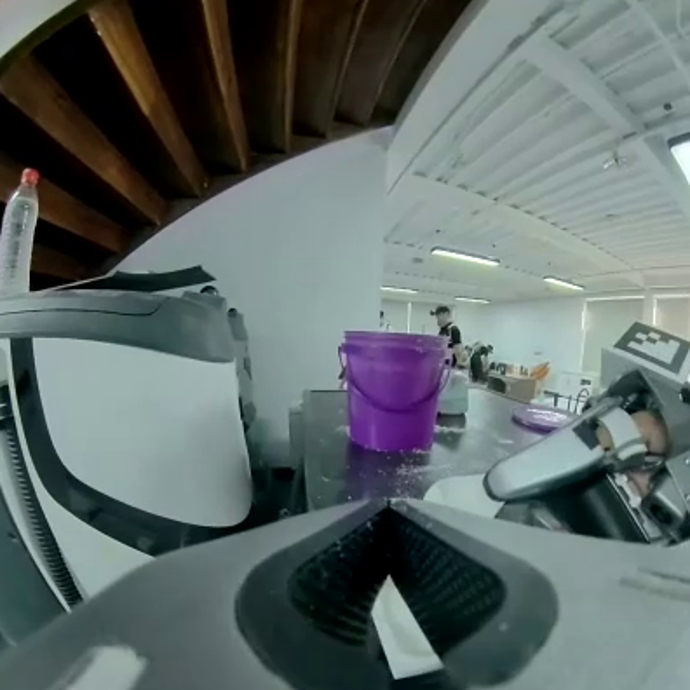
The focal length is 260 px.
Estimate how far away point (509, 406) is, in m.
0.631
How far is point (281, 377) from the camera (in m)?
1.559
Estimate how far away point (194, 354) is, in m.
0.324
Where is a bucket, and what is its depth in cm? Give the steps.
Pixel: (398, 375)
Opposite edges: (347, 391), (439, 391)
Apparent size = 439 - 347 = 92 px
Real size ≈ 12.9 cm
Distance from the camera = focal length × real size / apparent size = 260 × 12.9 / 92 = 36.5 cm
